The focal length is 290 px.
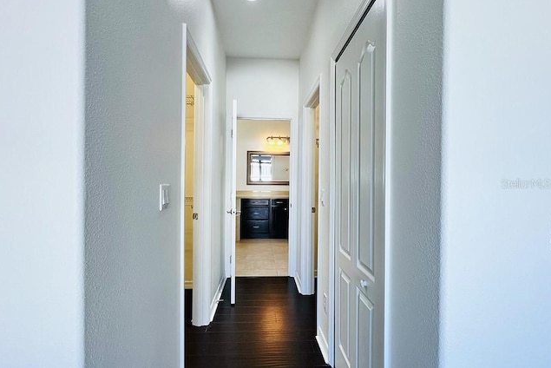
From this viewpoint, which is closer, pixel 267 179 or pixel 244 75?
pixel 244 75

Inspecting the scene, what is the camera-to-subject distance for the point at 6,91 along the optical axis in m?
0.71

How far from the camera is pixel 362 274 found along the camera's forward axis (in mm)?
1377

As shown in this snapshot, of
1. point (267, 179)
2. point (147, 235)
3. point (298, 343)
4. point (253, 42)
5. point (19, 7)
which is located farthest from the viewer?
point (267, 179)

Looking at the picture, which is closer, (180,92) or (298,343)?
(180,92)

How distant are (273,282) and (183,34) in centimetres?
286

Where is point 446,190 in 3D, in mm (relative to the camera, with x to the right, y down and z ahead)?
(457, 17, 779)

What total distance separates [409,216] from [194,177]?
1.89m

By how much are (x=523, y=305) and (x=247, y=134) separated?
18.8ft

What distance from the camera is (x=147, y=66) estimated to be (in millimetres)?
1079

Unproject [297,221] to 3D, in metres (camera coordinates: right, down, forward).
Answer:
(0.27, 0.47, 3.59)

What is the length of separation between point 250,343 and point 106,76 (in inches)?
82.3

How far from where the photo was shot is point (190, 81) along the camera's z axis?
10.5 feet

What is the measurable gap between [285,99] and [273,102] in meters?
0.15

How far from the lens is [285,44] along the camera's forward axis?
126 inches

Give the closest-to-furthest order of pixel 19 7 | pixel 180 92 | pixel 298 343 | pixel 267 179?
1. pixel 19 7
2. pixel 180 92
3. pixel 298 343
4. pixel 267 179

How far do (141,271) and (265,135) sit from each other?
5369 mm

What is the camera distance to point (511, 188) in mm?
789

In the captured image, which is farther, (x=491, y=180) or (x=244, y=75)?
(x=244, y=75)

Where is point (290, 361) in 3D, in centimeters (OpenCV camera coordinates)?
(10, 122, 201)

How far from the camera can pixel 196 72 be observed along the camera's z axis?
214 cm

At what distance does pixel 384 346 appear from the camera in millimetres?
1083

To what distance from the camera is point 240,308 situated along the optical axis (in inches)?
111
